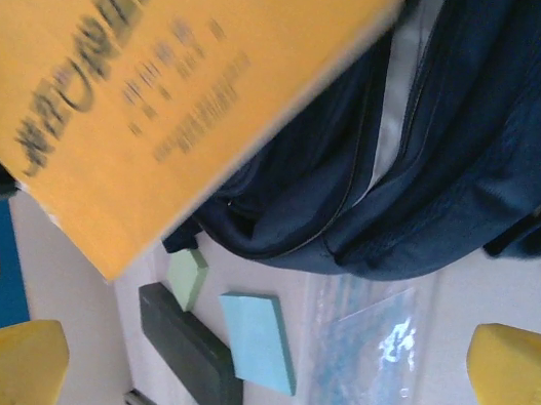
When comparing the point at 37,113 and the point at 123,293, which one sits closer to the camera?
the point at 37,113

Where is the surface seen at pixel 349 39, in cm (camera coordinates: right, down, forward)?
(2.1, -4.4, 10.8)

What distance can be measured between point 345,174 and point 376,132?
0.069 ft

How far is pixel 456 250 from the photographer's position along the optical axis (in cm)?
15.3

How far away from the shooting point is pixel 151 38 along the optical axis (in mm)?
125

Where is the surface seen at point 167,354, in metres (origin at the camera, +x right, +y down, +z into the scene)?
(-0.116, 0.172, 0.454)

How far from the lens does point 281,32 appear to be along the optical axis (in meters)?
0.114

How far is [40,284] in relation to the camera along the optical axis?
0.680 metres

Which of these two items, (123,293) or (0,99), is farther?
(123,293)

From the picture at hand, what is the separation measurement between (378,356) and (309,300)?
2.40 inches

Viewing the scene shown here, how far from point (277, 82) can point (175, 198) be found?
2.04 inches

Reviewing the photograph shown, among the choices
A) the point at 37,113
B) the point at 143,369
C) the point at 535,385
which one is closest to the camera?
the point at 535,385

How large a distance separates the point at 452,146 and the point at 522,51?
34mm

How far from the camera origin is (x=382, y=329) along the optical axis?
234mm

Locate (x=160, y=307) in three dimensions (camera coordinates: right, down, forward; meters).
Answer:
(-0.126, 0.120, 0.459)

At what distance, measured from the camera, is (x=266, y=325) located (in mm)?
321

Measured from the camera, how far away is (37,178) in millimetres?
151

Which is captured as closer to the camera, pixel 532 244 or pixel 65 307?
pixel 532 244

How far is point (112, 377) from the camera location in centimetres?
73.5

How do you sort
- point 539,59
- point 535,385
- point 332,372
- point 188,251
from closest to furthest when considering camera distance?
point 535,385, point 539,59, point 332,372, point 188,251

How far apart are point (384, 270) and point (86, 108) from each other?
12.9 cm

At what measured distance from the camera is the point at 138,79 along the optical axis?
130mm

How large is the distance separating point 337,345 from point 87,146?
20.1 cm
